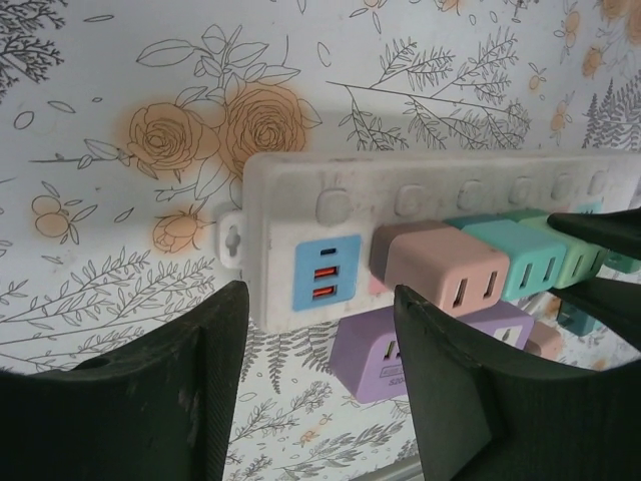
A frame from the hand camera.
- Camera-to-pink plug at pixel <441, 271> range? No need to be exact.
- ~149 millimeters
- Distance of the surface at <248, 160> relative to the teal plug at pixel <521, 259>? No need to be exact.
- ~123 millimeters
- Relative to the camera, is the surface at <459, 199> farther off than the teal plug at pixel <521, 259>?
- yes
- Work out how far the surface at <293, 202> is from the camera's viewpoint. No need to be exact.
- ~157 millimeters
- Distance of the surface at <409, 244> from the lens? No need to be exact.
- ~165 millimeters
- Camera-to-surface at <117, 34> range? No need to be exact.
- ~134 millimeters
